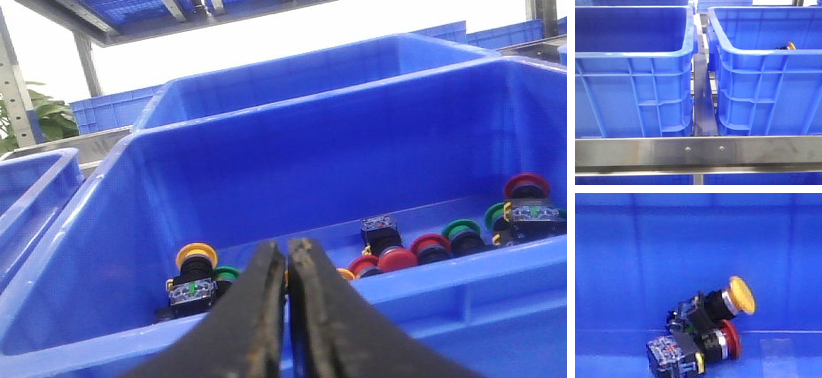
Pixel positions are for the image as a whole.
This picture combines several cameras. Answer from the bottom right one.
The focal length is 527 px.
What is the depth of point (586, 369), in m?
0.474
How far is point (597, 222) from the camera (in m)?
0.469
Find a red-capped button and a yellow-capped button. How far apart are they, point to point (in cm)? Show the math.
Red-capped button: at (725, 342), depth ≈ 46.7 cm
Yellow-capped button: at (738, 298), depth ≈ 46.8 cm
Offset in the image plane ≈ 4.2 cm
Depth offset = 46.8 - 46.7 = 0.1 cm
Distance = √(offset in the image plane² + depth offset²) = √(4.2² + 0.1²) = 4.2 cm
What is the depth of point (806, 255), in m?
0.478
